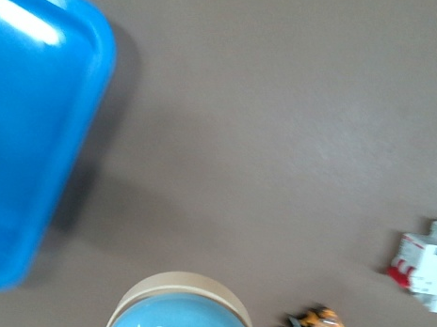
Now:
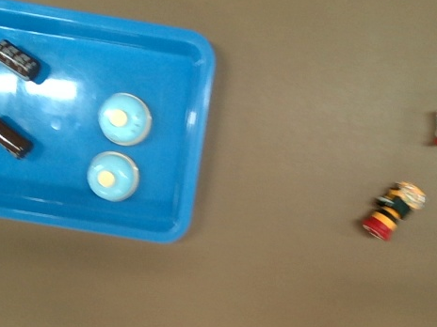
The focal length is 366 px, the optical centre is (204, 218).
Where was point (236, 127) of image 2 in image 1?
[131, 163]
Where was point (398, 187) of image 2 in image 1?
[320, 314]
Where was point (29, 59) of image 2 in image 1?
out of view
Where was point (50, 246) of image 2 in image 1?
out of view
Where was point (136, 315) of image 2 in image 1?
out of view
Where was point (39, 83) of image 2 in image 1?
out of view
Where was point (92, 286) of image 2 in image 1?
out of view
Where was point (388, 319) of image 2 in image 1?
out of view
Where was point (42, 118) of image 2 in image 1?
out of view
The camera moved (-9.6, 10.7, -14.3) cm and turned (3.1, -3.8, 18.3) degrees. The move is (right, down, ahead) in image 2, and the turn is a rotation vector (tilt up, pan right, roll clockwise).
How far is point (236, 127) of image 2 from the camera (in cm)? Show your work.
In image 1: (131, 163)
Lens distortion: small
With the camera's turn undone = (131, 163) rotated by (-3.1, 3.8, -18.3) degrees = (146, 205)
Parallax in x = 146 − 236 = -90 px
Pixels from centre = 146 − 204 = -58 px
Depth = (focal length × move right − pixels from centre × move ahead) ÷ parallax = (366 × (-9.6) − (-58) × (-14.3)) ÷ (-90) = (-3513.6 − 829.4) ÷ (-90) = -4343 ÷ (-90) = 48.3 cm
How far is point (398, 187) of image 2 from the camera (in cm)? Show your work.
In image 1: (320, 314)
Lens distortion: small
With the camera's turn undone = (320, 314) rotated by (-3.1, 3.8, -18.3) degrees = (377, 291)
Parallax in y = 291 − 187 = 104 px
Pixels from centre = 291 − 218 = 73 px
Depth = (focal length × move down − pixels from centre × move ahead) ÷ parallax = (366 × 10.7 − 73 × (-14.3)) ÷ 104 = (3916.2 − (-1043.9)) ÷ 104 = 4960.1 ÷ 104 = 47.7 cm
